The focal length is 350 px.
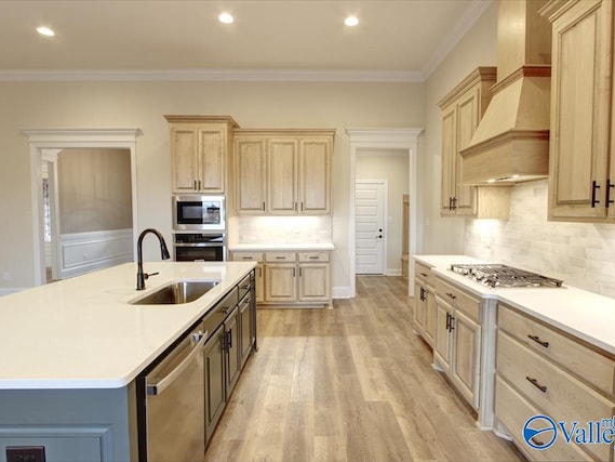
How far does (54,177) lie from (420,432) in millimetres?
7732

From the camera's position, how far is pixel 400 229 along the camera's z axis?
7595mm

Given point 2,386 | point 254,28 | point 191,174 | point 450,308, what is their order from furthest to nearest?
point 191,174 > point 254,28 > point 450,308 > point 2,386

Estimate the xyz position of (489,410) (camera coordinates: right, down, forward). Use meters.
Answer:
(1.16, 1.15, 2.21)

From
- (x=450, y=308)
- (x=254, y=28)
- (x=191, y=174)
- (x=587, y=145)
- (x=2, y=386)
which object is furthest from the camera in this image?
(x=191, y=174)

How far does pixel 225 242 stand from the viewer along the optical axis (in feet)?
15.7

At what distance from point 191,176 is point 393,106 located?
3226mm

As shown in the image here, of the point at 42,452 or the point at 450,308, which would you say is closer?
the point at 42,452

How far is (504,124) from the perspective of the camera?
2.28 metres

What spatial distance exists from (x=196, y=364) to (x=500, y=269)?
2.37 m

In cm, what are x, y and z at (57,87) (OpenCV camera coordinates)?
(-384, -221, 534)

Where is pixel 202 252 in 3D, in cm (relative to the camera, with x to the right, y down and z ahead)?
(-146, 30, 483)

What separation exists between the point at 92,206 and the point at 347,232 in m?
6.10

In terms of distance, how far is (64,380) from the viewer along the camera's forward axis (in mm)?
1032

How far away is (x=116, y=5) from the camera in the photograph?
361 centimetres

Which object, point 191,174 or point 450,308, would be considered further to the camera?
point 191,174

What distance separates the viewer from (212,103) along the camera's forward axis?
5354 mm

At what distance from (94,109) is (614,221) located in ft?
20.6

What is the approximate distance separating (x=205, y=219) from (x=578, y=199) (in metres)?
4.11

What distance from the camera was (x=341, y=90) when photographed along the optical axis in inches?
211

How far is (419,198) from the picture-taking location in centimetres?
545

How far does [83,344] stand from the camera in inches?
50.7
